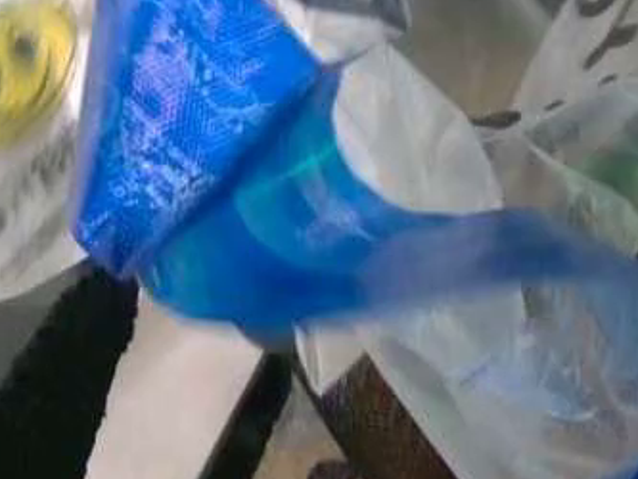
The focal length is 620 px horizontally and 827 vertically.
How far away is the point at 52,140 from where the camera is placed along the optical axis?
1.541ft

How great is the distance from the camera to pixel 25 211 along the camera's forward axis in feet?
1.48

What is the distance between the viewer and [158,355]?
0.58m

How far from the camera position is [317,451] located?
601 mm

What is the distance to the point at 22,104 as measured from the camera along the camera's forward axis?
1.513 ft

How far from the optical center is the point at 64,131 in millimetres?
475
